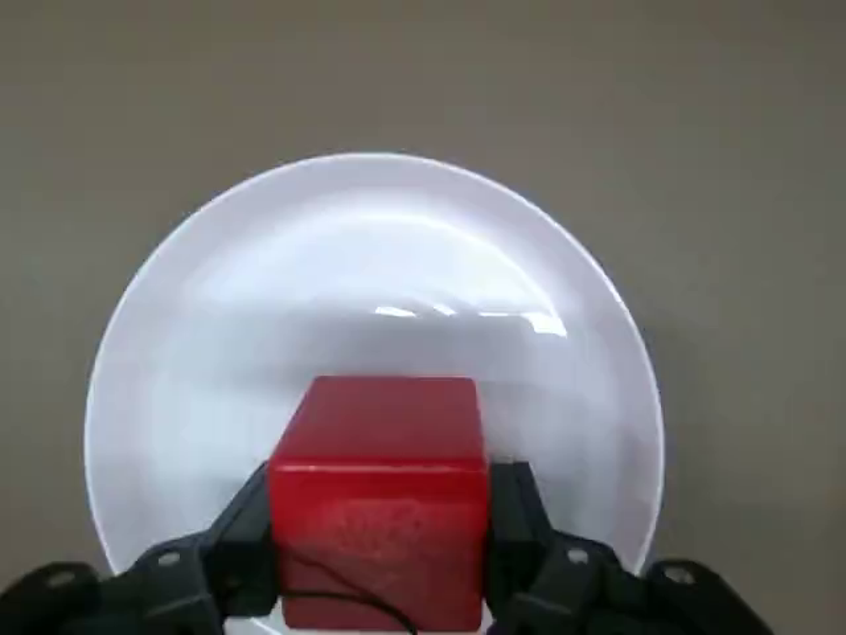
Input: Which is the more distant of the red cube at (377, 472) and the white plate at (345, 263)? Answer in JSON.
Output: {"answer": "white plate"}
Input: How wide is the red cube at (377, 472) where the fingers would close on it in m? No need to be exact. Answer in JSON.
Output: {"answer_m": 0.05}
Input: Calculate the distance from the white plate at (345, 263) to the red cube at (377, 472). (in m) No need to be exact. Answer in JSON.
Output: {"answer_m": 0.09}
